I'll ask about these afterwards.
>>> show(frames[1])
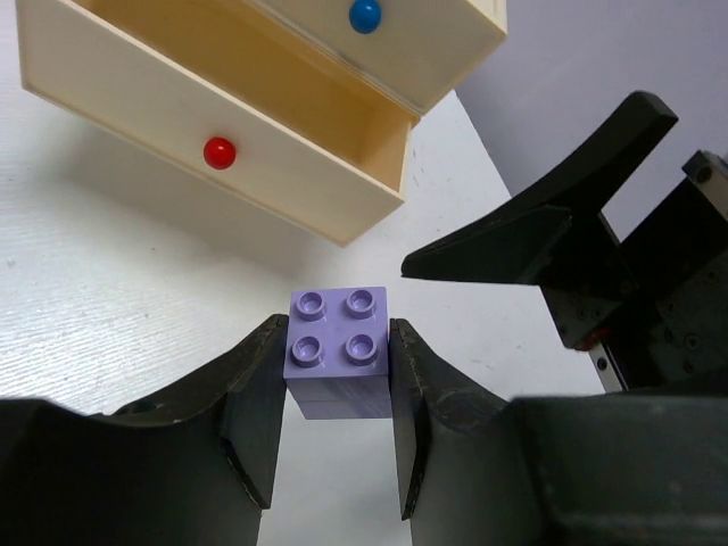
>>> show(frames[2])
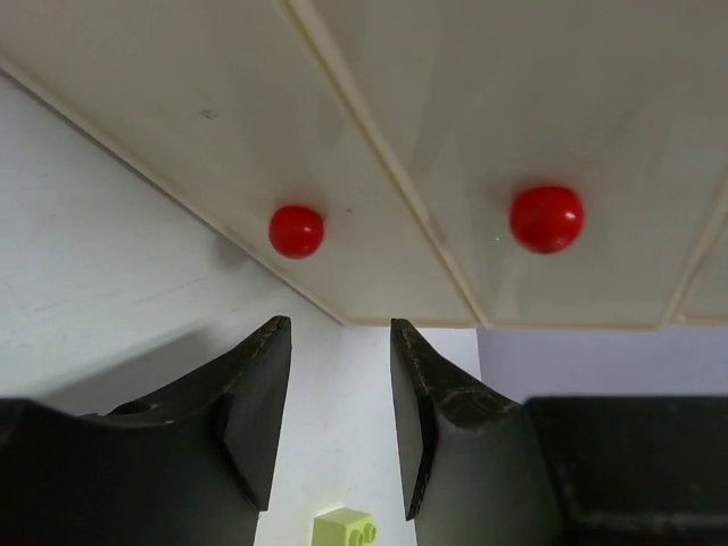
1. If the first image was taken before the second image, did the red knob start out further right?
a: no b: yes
a: no
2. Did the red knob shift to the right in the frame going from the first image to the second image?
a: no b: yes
b: yes
